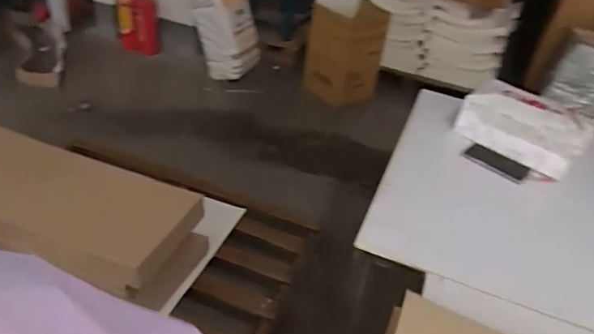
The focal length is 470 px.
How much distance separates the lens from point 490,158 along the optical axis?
1.238 meters

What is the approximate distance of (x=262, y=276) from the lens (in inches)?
65.89

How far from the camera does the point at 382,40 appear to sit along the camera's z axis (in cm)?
255.0

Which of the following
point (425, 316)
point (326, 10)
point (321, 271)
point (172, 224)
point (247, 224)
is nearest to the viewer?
point (425, 316)

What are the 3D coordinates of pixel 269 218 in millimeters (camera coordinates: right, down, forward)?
(-114, 213, 1923)

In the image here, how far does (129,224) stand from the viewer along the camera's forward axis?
4.875ft

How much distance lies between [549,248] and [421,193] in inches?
13.33

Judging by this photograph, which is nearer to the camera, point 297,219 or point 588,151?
point 588,151

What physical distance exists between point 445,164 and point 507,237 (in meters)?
0.247

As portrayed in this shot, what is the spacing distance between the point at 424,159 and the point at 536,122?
0.296m

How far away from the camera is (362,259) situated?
1.650 meters

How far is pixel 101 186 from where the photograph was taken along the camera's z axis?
1.520 m

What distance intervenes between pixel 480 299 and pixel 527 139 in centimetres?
54.0

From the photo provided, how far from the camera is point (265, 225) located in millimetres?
1901

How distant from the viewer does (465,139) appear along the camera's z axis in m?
1.303

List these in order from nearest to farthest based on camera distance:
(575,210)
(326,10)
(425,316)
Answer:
1. (425,316)
2. (575,210)
3. (326,10)

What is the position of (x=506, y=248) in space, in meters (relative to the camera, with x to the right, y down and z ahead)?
(0.548, 0.214, 1.220)

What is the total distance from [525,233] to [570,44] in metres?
1.768

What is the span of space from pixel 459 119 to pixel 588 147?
324 mm

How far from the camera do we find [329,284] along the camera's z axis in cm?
170.1

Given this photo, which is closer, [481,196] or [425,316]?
[425,316]

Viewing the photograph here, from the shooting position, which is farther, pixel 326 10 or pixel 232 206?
pixel 326 10

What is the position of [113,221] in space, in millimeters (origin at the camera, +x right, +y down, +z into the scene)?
(-589, 176, 1488)
